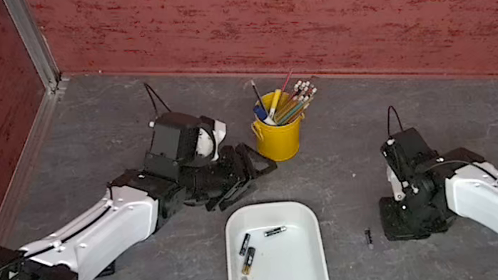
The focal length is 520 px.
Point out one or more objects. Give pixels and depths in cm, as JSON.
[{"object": "coloured pencils bundle", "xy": [288, 102], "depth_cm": 98.5}, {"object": "yellow pencil cup", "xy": [282, 141], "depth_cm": 104.2}, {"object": "white oval storage tray", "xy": [275, 253], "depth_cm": 94.4}]
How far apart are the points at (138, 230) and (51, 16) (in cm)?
72.4
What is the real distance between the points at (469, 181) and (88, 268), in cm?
44.2
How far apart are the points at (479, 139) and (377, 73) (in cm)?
29.3
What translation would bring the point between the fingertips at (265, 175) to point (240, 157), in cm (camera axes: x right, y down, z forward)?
-3.7, -3.6, -7.8
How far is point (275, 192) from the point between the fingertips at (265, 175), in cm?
17.4
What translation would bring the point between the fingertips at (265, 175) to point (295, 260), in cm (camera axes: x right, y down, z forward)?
5.3, 15.9, 5.8
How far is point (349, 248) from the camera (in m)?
0.957
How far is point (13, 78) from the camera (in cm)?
110.9
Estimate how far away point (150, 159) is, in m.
0.710
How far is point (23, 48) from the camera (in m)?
1.158
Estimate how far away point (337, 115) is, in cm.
116.9
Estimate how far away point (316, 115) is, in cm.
115.9
